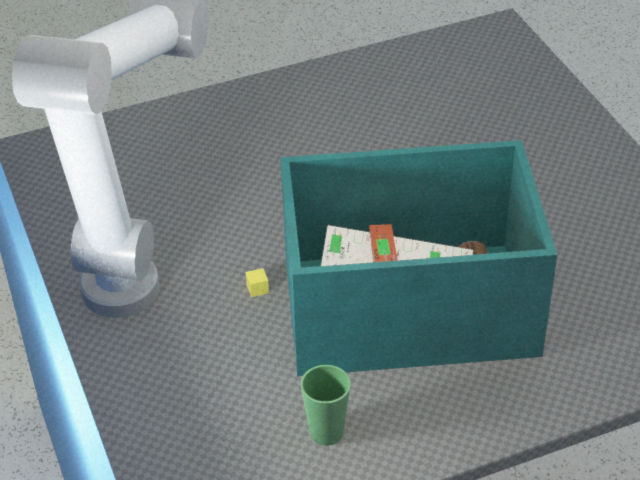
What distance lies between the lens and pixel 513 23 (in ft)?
8.871

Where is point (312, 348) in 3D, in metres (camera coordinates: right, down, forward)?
(-0.011, 0.163, 1.990)

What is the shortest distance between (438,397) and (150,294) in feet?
1.615

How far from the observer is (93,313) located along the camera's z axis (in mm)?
2135

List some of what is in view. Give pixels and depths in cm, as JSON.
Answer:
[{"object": "block", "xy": [257, 282], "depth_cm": 213.8}]

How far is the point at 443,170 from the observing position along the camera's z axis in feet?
6.887

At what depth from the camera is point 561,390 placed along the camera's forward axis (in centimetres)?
200.1

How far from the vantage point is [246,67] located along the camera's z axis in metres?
3.884

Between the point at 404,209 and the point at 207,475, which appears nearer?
the point at 207,475

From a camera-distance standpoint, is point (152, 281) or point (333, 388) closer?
point (333, 388)

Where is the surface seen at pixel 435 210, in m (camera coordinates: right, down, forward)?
(0.188, -0.048, 2.157)

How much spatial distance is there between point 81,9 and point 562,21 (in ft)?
4.852

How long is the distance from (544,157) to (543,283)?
51.1 cm

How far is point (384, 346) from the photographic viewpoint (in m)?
2.001

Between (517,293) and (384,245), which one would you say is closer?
(517,293)

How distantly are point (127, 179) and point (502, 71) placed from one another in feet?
2.505

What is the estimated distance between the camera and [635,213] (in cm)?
228.3

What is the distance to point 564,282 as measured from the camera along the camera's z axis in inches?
85.28
